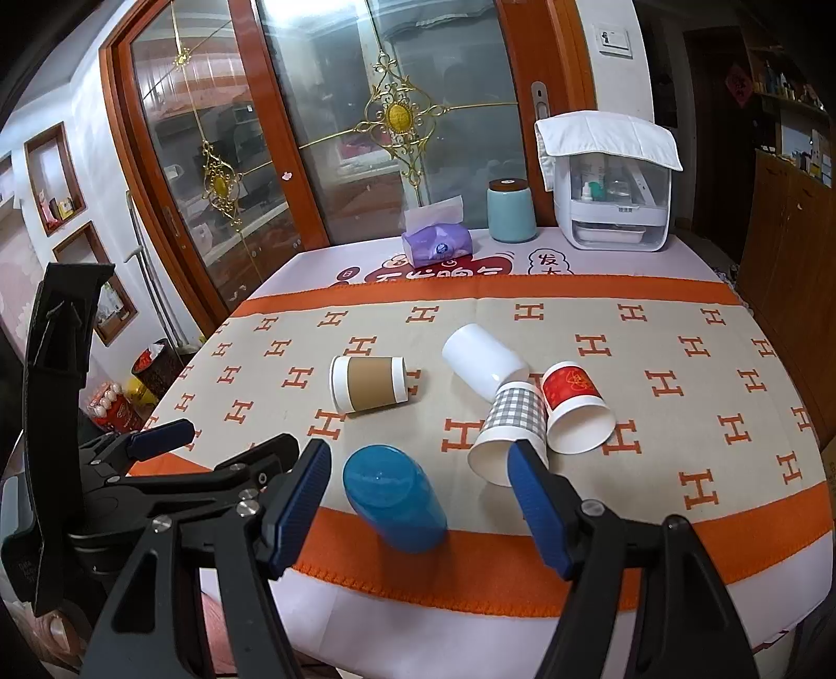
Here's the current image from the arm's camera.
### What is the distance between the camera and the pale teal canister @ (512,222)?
Around 63.8 centimetres.

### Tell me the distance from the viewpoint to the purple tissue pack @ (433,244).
The depth is 63.3 centimetres.

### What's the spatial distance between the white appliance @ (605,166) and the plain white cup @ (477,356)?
roughly 50.2 centimetres

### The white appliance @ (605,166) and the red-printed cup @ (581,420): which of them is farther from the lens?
The white appliance, it's more distant.

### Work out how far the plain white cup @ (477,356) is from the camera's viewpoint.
That's 35.4 centimetres.

